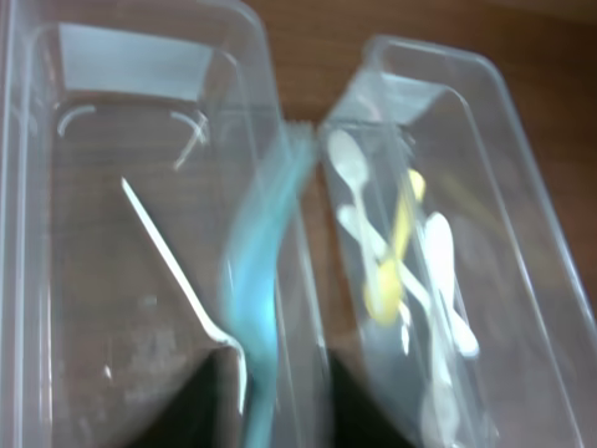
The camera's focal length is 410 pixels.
What's the z-distance of the point at <392, 305> from the camera? Measure in cm. Use a full sentence. The distance from the camera to the point at <392, 305> comes out to 31.4 cm.
What's the z-distance of the point at <314, 244> from the camera? Measure in cm. Use a full sentence. The distance from the camera to the point at <314, 244> comes out to 32.0 cm.
What's the z-distance of the point at <453, 391> from the camera? Measure in cm. Use a full sentence. The distance from the camera to the point at <453, 391> comes out to 33.0 cm.
What's the z-distance of the point at <65, 77> from the camera? Measure in cm. Use a full sentence. The distance from the camera to the point at <65, 77> comes out to 25.6 cm.
What's the z-distance of the point at <9, 230> from the camera? Measure in cm. Use a full sentence. The distance from the camera to the point at <9, 230> comes out to 23.2 cm.
